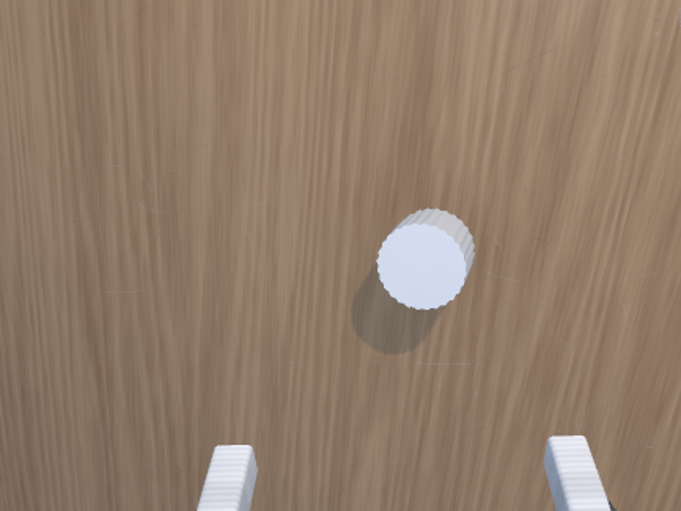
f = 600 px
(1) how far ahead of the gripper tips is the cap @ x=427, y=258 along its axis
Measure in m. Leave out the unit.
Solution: 0.104
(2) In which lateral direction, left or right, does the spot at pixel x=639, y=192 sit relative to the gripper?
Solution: right
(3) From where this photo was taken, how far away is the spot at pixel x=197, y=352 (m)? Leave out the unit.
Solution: 0.312
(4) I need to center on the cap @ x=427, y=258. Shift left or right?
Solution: right
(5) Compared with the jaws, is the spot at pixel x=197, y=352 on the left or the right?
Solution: left
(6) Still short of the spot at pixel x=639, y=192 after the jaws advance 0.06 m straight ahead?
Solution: Yes.
